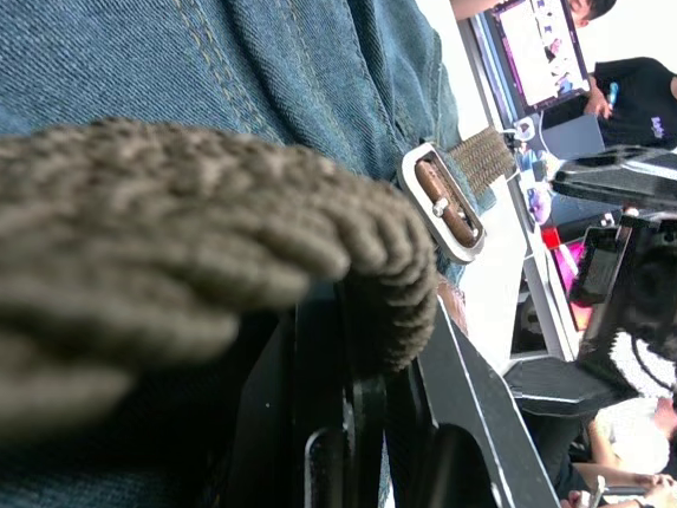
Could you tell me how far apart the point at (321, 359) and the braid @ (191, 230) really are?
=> 1.1 inches
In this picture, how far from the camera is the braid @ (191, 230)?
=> 1.8 inches
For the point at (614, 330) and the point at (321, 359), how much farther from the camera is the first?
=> 3.9 inches
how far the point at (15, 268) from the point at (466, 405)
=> 2.1 inches
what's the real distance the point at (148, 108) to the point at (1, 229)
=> 2.2 inches
